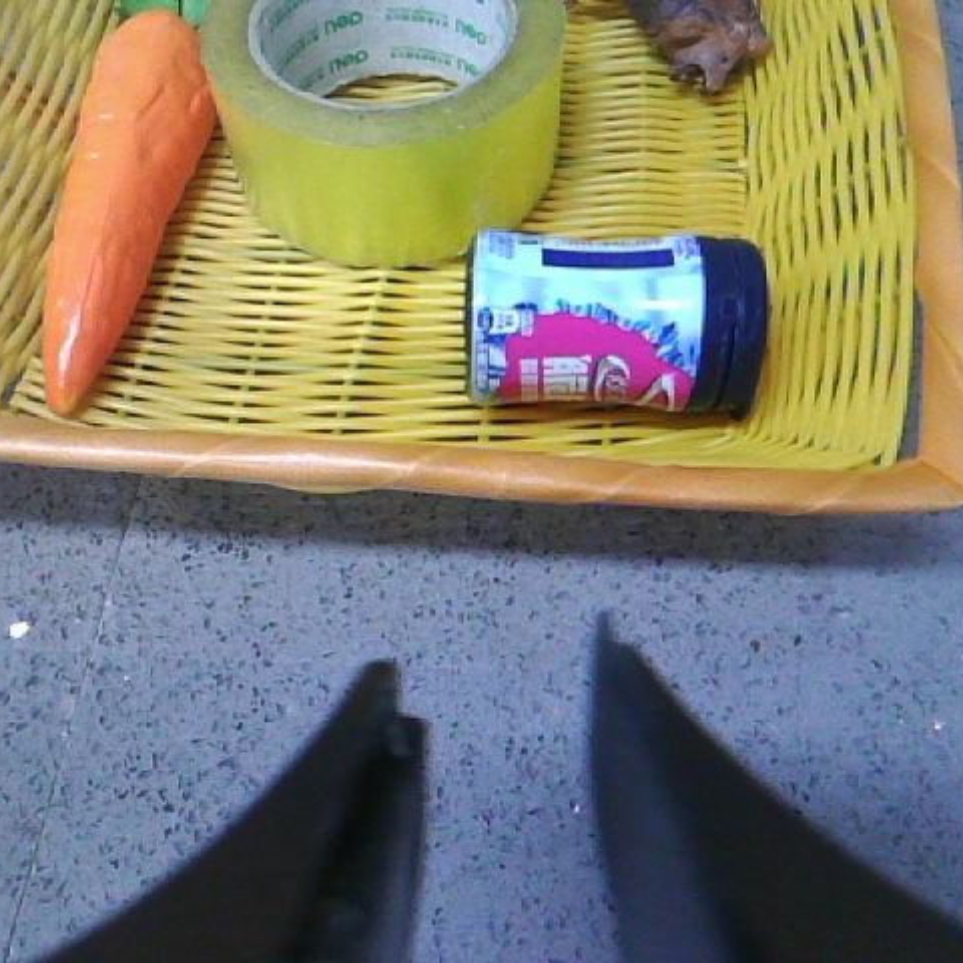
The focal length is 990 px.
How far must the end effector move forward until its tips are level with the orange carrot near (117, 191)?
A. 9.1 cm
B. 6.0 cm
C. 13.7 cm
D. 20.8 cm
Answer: D
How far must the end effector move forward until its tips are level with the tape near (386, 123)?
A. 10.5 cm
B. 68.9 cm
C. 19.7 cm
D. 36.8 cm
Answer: C
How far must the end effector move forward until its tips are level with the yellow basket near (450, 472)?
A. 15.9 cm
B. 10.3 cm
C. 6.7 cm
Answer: B
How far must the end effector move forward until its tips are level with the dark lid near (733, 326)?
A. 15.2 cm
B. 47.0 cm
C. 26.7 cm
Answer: A
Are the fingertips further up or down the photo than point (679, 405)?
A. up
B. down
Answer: B
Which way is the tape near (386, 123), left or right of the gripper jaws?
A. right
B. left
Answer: B
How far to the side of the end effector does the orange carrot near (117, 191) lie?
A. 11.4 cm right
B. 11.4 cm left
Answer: B
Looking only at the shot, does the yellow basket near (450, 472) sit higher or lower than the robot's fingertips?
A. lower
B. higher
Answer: B
